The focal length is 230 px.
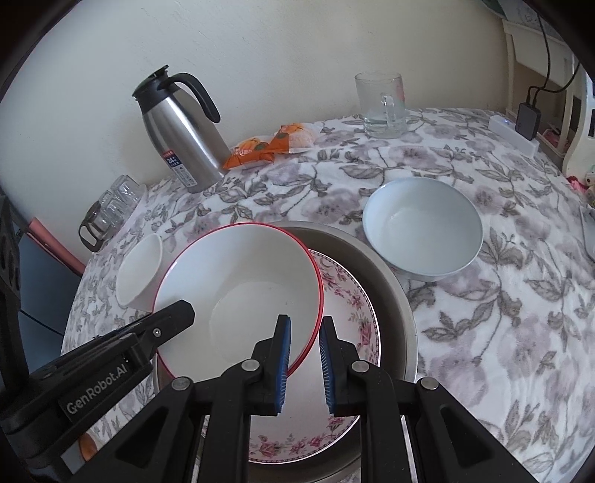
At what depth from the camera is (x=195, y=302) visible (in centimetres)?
16.3

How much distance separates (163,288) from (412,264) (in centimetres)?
20.6

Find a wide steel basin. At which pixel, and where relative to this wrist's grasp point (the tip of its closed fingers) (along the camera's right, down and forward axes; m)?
[394, 290], offset (0.063, -0.017, 0.018)

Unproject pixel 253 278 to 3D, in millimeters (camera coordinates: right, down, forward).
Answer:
(-39, 13, 184)

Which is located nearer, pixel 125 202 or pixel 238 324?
pixel 238 324

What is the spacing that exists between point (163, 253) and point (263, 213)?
0.499 ft

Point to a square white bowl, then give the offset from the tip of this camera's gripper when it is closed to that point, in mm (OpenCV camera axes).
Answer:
[140,271], offset (-268, -20, 180)

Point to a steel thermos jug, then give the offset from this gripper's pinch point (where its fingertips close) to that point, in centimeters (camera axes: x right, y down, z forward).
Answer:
[179,138], offset (-22.7, -26.5, 20.3)

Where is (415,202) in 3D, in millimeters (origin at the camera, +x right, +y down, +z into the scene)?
(118, -62, 211)

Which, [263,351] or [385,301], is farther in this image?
[385,301]

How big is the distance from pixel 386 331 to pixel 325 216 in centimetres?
18.0

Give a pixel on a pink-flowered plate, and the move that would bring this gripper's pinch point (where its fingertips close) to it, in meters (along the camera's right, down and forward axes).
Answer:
(353,308), offset (0.038, -0.001, 0.037)

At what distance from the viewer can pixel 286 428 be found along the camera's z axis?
13.7cm

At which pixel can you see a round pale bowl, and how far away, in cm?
[424,227], 20.3 cm

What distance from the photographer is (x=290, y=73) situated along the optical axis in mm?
371

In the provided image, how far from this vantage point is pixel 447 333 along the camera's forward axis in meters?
0.168

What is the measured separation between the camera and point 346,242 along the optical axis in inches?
7.14

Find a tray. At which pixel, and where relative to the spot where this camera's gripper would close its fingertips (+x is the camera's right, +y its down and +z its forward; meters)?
[129,216], offset (-0.494, -0.167, 0.379)

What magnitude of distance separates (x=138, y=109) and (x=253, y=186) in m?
0.461

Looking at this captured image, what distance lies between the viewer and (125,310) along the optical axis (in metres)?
0.320

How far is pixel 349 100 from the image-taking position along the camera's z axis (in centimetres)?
42.0

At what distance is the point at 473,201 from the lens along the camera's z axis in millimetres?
219

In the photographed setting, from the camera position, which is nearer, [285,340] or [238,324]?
[285,340]
